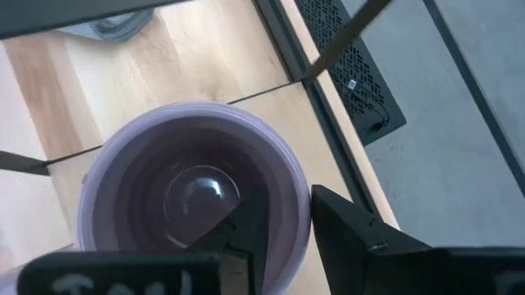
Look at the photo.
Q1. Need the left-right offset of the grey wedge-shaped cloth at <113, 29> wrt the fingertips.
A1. It comes to 0.143m left.

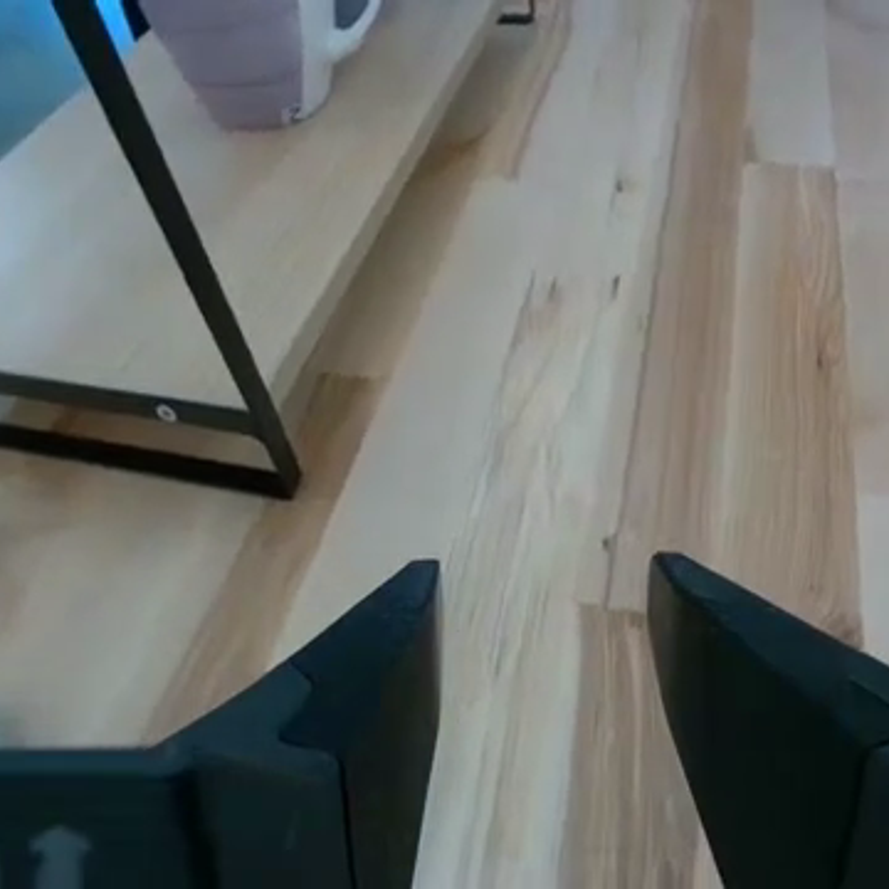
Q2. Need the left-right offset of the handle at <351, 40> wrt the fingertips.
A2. It comes to 0.064m left.

